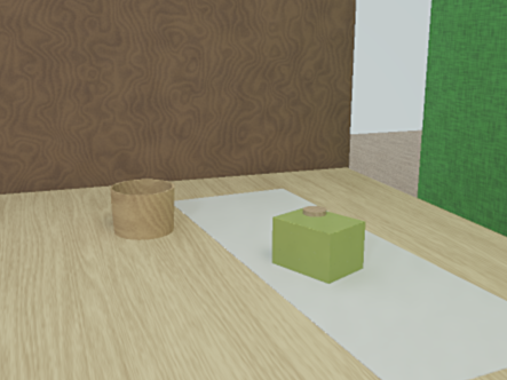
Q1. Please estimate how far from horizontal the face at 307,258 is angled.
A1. 90 deg

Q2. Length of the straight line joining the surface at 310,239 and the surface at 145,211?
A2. 25.7 cm

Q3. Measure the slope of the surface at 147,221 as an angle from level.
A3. 87 deg

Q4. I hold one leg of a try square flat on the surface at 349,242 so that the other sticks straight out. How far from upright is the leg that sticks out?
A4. 90 deg

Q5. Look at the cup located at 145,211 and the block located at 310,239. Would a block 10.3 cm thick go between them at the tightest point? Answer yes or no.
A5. yes

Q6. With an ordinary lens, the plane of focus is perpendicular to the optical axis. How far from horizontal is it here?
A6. 75 deg

